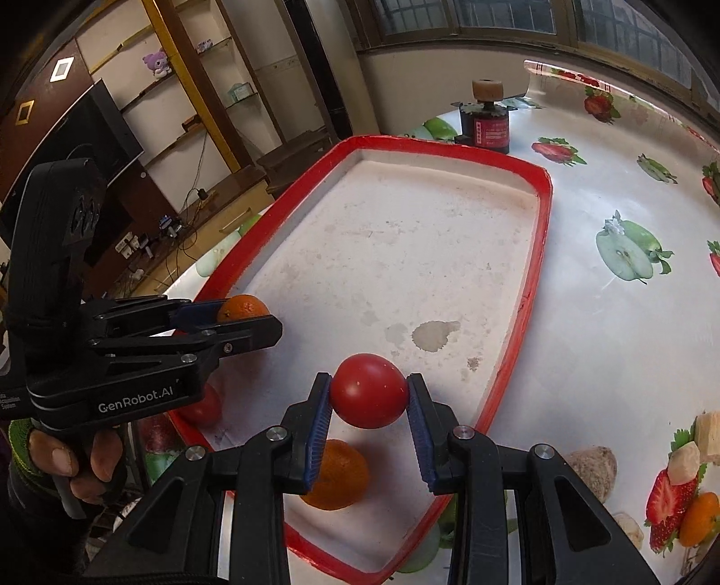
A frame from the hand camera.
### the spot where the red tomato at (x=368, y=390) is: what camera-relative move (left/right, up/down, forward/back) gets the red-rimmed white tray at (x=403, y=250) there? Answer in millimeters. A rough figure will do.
Left: 25 millimetres, down: 72 millimetres, back: 89 millimetres

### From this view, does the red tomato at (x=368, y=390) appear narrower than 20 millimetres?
No

